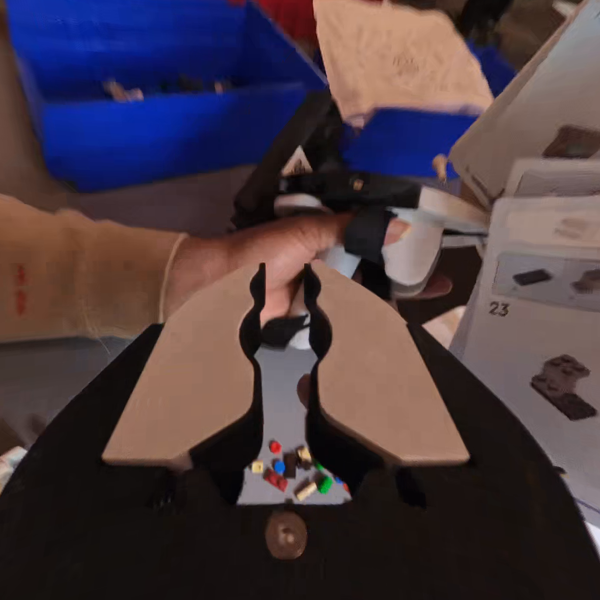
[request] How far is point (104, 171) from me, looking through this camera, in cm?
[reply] 34.3 cm.
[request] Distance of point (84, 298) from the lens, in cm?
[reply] 21.1 cm.
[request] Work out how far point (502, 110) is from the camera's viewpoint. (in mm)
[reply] 222 mm.
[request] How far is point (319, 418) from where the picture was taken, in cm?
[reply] 7.2 cm.
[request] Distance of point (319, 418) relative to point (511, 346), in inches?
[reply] 5.1 in.
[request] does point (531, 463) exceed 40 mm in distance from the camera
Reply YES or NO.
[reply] YES.
